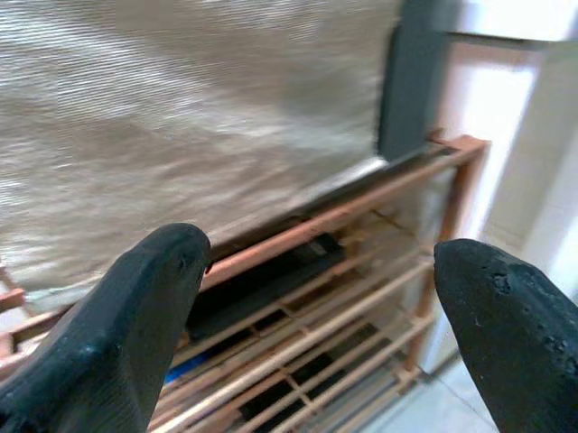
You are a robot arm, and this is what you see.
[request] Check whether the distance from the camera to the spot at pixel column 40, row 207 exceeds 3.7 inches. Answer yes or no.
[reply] yes
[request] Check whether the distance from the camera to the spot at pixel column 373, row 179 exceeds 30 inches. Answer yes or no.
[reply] no
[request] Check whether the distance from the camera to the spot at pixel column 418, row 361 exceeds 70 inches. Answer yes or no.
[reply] no
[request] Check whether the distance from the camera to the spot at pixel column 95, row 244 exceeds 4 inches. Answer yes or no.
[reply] yes
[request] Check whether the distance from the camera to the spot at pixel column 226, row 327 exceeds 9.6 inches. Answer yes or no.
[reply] yes
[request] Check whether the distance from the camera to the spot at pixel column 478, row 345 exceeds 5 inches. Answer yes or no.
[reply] no
